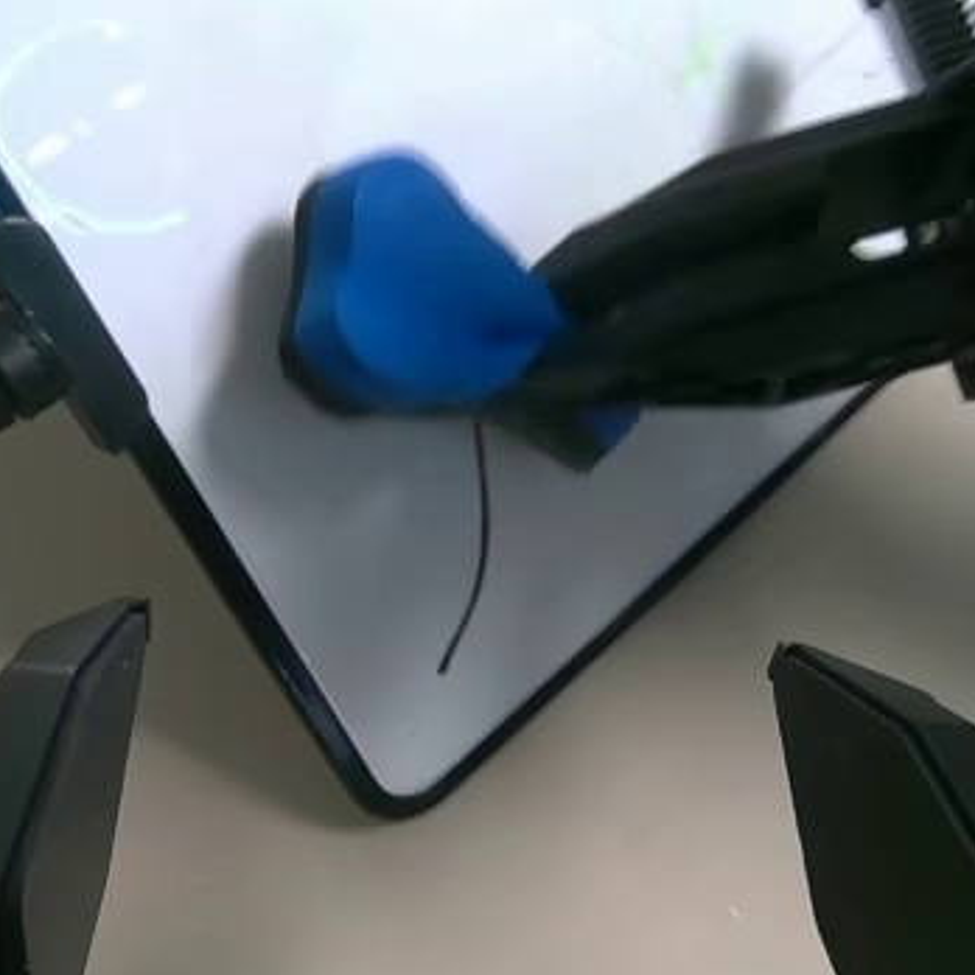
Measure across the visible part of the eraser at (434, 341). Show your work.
Physical size: about 3.6 cm
Edges: (359, 413), (520, 261)
Size in pixels = sqrt((520 - 359)^2 + (413 - 261)^2) = 221 px
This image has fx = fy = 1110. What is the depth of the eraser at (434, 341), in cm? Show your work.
Distance from the camera = focal length * physical size / size in pixels = 1110 * 3.6 / 221 = 18.1 cm
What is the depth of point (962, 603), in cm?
23.9
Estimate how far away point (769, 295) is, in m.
0.17
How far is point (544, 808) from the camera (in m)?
0.21
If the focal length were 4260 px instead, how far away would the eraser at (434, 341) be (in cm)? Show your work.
Distance from the camera = focal length * physical size / size in pixels = 4260 * 3.6 / 221 = 69.4 cm
